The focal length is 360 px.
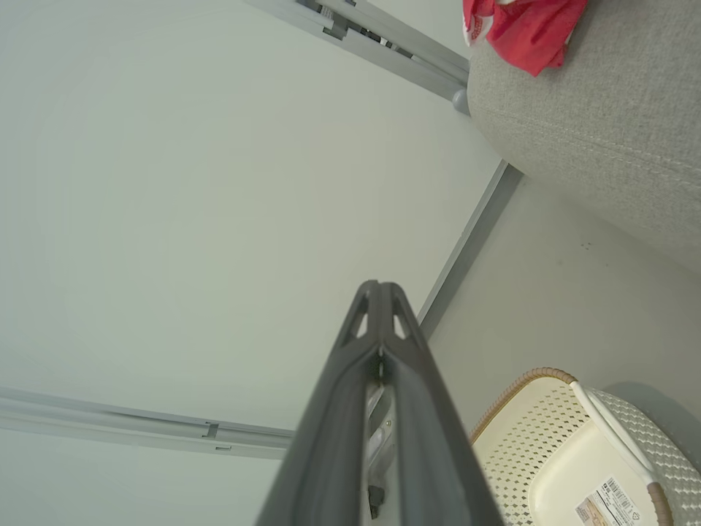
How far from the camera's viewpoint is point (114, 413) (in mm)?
926

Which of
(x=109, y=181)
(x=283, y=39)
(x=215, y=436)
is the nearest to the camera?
(x=283, y=39)

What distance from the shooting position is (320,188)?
0.728 m

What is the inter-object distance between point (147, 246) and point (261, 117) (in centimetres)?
35.5

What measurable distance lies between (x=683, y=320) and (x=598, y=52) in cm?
38.2

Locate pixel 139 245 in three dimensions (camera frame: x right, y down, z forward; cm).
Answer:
(-43.0, -3.6, 74.5)

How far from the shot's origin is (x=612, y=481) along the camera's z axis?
43.6 cm

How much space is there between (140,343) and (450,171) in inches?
31.88

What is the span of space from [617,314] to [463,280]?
0.410m

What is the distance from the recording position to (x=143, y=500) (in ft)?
2.395

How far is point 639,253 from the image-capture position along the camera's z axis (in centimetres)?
48.2

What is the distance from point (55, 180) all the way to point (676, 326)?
39.82 inches

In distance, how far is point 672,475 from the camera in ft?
0.998

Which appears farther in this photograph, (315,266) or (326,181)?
(315,266)

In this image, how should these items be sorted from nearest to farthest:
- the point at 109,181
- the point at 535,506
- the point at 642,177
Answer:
the point at 642,177 → the point at 535,506 → the point at 109,181

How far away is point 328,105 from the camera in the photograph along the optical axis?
0.658 metres

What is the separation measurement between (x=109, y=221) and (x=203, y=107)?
30.0cm

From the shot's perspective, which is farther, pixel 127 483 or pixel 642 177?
pixel 127 483

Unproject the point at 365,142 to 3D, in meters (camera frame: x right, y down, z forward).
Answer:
(0.030, -0.235, 0.694)

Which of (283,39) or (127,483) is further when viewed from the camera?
(127,483)

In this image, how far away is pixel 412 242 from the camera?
31.69 inches

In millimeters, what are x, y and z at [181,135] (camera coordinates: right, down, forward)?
(-306, -232, 658)

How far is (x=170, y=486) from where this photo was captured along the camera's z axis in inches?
30.21
